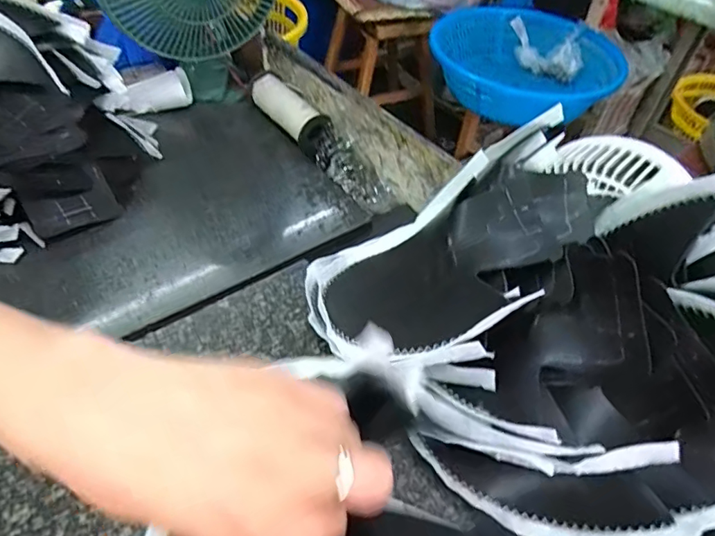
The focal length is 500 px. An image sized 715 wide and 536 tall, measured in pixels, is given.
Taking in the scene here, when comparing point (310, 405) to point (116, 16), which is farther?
point (116, 16)

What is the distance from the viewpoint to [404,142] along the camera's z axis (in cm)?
61.3

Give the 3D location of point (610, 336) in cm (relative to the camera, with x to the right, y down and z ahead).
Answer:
(18.7, 5.1, 36.9)

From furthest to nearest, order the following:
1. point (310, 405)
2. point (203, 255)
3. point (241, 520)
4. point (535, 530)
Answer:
1. point (203, 255)
2. point (535, 530)
3. point (310, 405)
4. point (241, 520)

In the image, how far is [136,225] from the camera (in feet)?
1.95

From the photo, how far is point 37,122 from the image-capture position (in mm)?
543

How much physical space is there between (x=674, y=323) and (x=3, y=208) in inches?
24.63

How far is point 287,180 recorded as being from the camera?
0.66 meters

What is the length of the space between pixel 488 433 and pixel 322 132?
481 mm

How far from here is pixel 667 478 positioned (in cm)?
35.2

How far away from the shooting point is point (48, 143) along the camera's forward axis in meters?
0.55

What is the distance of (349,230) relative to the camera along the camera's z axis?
60.7 cm

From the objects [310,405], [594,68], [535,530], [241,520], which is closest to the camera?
[241,520]

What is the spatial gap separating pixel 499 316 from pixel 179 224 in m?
0.41

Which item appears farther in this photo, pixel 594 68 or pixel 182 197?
pixel 594 68

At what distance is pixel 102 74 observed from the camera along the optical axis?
0.58m

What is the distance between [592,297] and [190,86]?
64.8cm

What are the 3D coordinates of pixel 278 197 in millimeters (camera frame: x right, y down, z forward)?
(-99, -89, 635)

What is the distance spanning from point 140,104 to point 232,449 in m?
0.67

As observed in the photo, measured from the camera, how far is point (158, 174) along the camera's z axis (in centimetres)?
65.8

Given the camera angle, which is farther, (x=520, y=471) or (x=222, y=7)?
(x=222, y=7)

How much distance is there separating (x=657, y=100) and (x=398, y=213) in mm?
1478

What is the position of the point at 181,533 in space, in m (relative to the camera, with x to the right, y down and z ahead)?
(-0.065, 0.099, 0.190)
